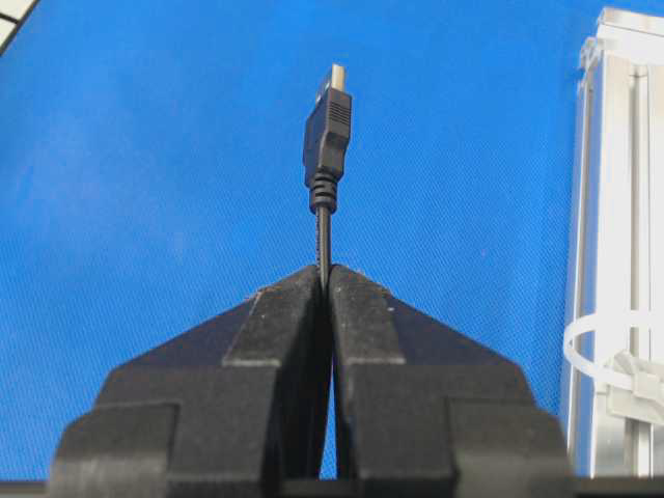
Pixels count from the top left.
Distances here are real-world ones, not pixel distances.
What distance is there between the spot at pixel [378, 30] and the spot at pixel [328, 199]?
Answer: 183mm
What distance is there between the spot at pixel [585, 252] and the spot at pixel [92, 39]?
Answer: 232mm
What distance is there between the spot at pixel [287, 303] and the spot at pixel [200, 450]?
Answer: 54mm
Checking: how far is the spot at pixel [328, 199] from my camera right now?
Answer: 164mm
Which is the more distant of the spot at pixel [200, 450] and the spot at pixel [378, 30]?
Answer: The spot at pixel [378, 30]
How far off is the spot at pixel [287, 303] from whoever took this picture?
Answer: 118mm
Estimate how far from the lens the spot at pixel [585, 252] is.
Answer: 251mm
